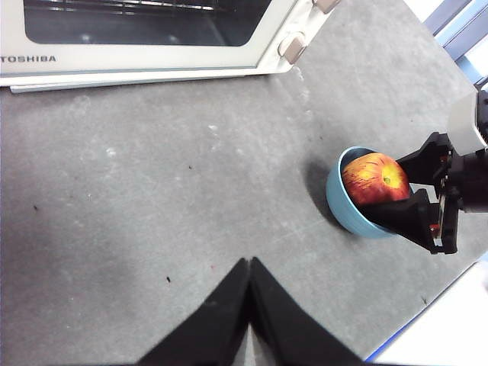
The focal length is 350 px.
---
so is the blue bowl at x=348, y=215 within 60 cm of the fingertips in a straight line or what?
Yes.
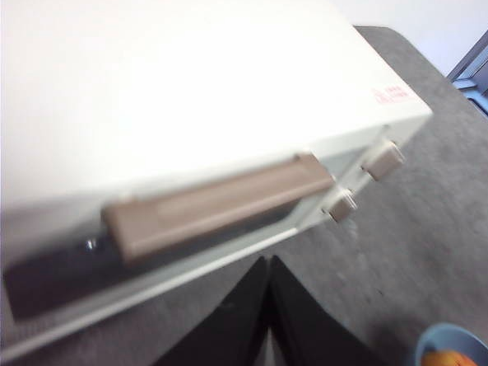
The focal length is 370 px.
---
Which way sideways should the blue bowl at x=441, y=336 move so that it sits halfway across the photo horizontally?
left
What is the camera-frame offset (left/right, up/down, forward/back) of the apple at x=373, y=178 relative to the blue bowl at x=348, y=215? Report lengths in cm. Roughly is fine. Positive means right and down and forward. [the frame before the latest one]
[3, -4, 0]
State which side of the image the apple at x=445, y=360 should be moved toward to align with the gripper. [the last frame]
left
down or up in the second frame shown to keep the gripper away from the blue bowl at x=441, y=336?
up
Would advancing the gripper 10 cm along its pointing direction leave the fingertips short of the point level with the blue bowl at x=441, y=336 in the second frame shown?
Yes.
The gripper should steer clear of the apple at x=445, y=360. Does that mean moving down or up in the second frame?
up
